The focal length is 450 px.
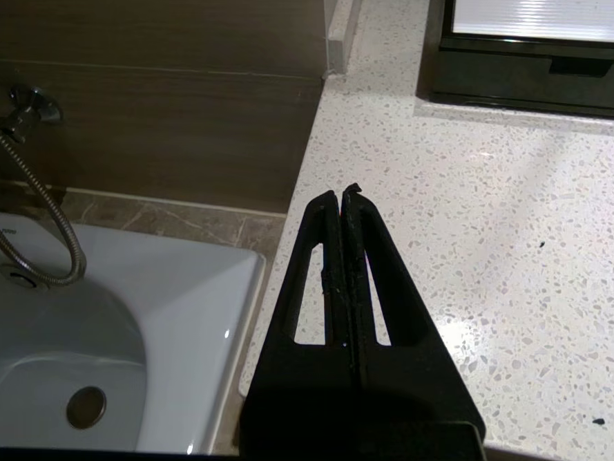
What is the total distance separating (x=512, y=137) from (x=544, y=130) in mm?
30

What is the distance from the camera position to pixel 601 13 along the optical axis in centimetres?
36.4

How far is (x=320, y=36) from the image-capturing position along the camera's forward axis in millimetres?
410

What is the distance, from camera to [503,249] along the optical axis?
1.063ft

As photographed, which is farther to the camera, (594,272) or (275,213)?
(275,213)

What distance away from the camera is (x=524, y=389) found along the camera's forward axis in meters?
0.27

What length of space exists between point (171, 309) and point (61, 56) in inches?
12.49

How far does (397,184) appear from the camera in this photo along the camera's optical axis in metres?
0.36

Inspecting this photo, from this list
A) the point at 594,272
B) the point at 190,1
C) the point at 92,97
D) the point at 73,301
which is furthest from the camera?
the point at 73,301

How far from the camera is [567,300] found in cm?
29.8

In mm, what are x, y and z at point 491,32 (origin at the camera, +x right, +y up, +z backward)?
(148, 160, -361)

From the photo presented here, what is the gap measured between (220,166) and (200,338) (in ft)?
0.72

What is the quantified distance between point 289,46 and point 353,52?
0.08 m

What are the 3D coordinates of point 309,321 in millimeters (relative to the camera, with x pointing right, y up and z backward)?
(1, -62, -304)

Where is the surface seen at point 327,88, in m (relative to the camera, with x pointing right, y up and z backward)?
(0.019, 0.139, -0.439)

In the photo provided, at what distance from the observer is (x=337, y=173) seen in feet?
1.23

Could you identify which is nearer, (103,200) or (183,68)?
(183,68)

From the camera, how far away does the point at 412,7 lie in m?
0.50

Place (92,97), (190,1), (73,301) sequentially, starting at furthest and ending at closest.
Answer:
(73,301) → (92,97) → (190,1)

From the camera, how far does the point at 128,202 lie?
698 mm

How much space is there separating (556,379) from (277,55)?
13.94 inches

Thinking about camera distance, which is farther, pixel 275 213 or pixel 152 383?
pixel 275 213

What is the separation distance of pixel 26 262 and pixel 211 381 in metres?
0.33
